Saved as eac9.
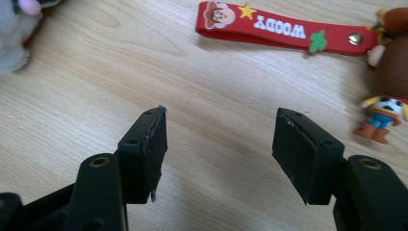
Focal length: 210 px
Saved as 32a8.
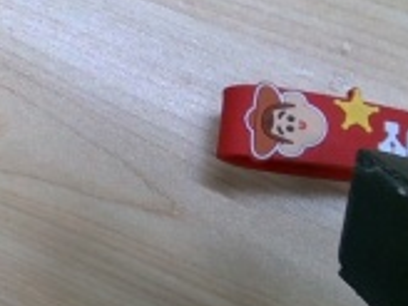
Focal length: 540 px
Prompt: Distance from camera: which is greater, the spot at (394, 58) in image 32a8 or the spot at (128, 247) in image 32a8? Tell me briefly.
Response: The spot at (394, 58) in image 32a8, I'd say.

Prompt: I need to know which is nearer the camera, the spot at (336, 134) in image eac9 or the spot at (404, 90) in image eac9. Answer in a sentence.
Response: The spot at (404, 90) in image eac9 is nearer the lens.

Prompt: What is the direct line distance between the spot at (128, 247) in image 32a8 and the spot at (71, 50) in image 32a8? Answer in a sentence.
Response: My estimate is 5.3 cm.

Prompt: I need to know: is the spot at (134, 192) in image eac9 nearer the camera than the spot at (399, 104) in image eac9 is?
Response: Yes

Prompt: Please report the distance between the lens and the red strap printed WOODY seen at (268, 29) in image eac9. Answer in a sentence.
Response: That's 12.3 cm.

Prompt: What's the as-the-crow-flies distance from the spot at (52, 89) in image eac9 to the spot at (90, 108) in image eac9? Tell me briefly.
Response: roughly 2.9 cm

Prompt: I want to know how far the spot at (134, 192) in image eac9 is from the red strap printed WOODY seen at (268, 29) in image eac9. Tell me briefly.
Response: 11.2 cm or so.

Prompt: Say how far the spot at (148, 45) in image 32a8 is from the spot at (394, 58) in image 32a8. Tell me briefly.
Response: Approximately 6.3 cm.

